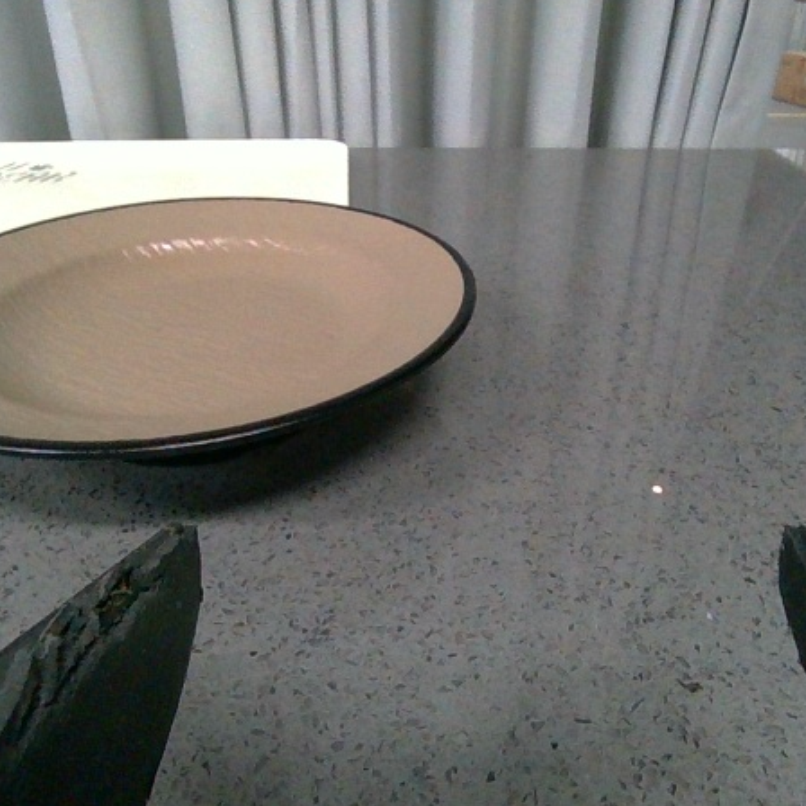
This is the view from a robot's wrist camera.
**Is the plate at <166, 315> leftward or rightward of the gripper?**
Left.

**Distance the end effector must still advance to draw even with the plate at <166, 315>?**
Roughly 9 inches.

